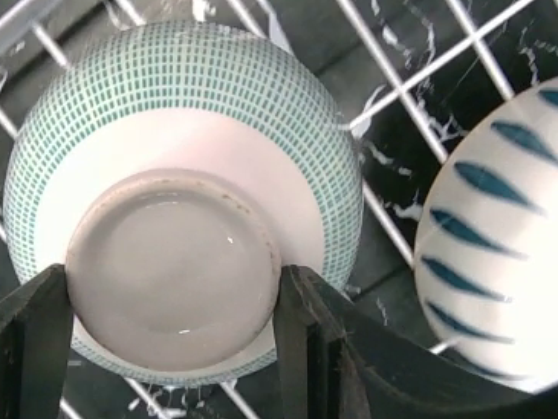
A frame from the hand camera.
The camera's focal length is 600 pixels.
### Which is closer: point (382,222), point (262,291)?
point (262,291)

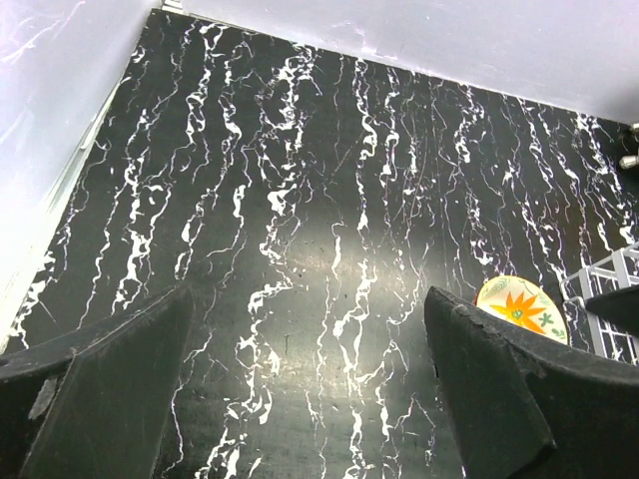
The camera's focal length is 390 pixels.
### Which is closer: point (327,52), point (488,386)?
point (488,386)

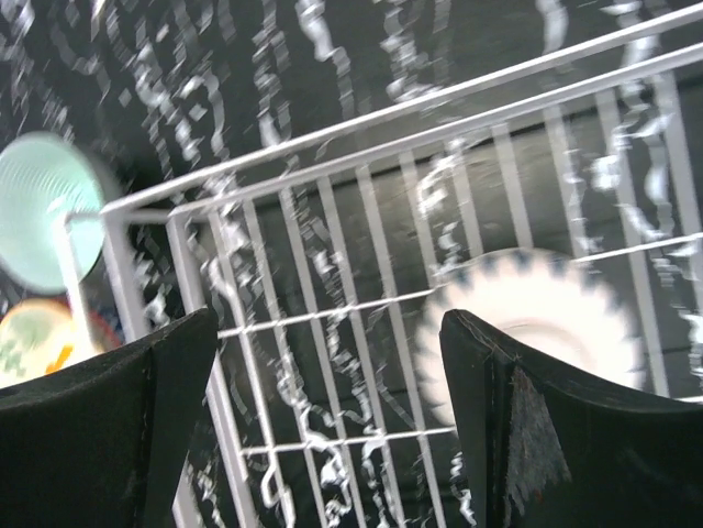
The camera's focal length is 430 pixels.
### Which is closer: point (107,67), point (439,235)?
point (439,235)

